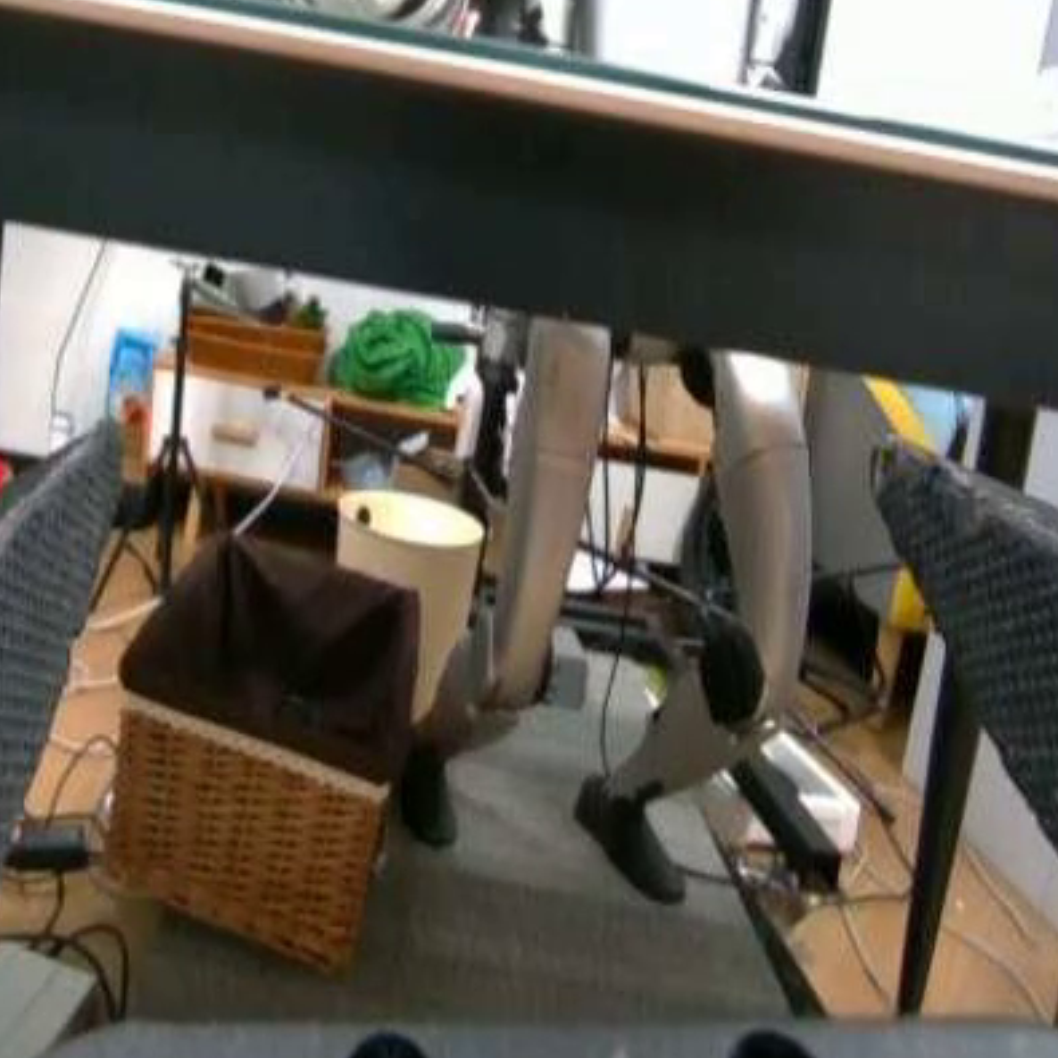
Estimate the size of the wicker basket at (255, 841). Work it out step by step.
Real span ~ 29.2 cm
Endpoints: (116, 790), (367, 883)
Apparent span = sqrt((367 - 116)**2 + (883 - 790)**2) = 268 px
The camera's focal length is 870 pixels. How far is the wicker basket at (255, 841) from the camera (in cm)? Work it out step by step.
Distance = focal length * real span / apparent span = 870 * 29.2 / 268 = 94.8 cm
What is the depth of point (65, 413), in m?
2.560
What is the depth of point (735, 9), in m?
1.039
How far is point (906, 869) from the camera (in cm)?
156.2
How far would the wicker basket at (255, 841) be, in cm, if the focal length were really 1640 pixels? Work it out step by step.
Distance = focal length * real span / apparent span = 1640 * 29.2 / 268 = 178.7 cm
